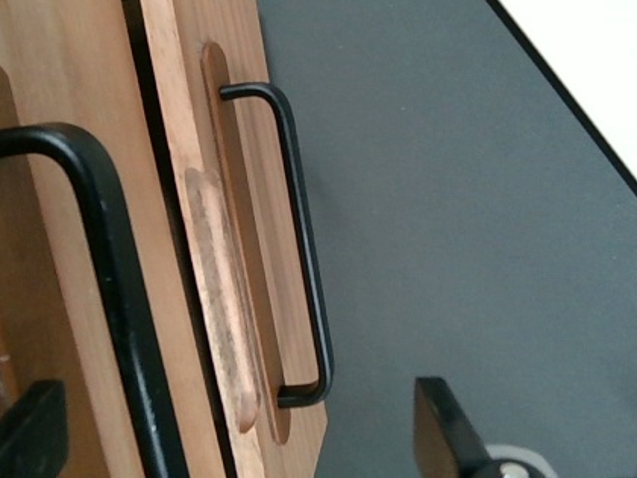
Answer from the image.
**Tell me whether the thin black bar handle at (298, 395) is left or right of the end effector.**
right

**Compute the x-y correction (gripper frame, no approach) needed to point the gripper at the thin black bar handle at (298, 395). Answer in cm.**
2.2 to the right, then 7.3 down

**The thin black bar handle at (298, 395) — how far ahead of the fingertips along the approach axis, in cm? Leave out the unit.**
13.9

